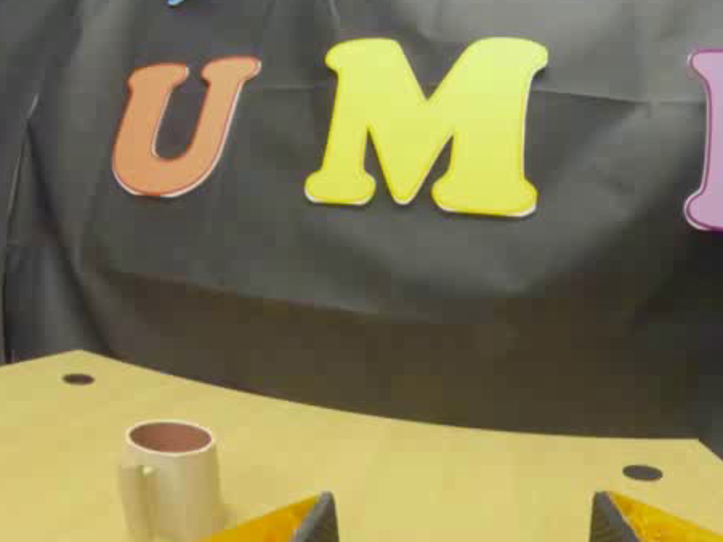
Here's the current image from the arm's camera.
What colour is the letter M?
Yellow
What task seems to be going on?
The gripper may be about to pick up or move the mug on the table, though it isn't holding anything yet.
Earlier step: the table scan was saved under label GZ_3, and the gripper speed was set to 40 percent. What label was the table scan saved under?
GZ_3
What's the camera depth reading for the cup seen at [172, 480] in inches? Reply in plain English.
The depth of the cup seen at [172, 480] is 14.0 inches.
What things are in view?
A mug on a wooden table, large colourful letters on a dark cloth backdrop, and the tips of the gripper.
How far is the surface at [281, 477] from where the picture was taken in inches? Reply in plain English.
The camera is separated from the surface at [281, 477] by 21.4 inches.
